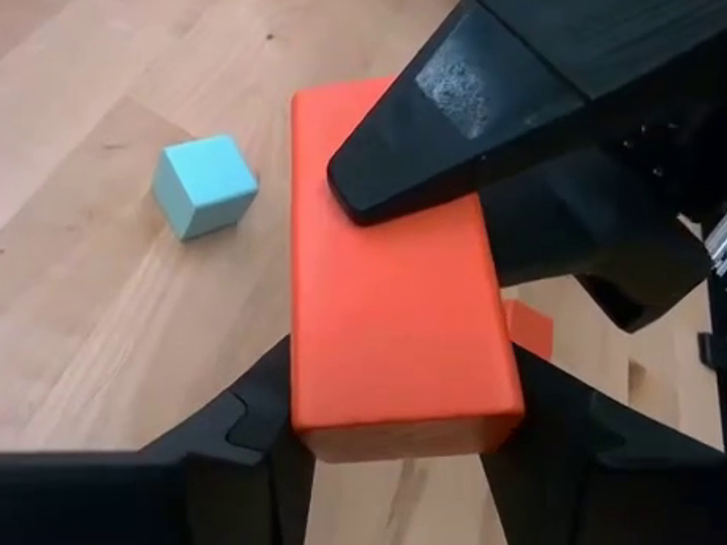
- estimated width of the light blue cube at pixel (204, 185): 4.2 cm
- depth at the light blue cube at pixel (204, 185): 20.2 cm
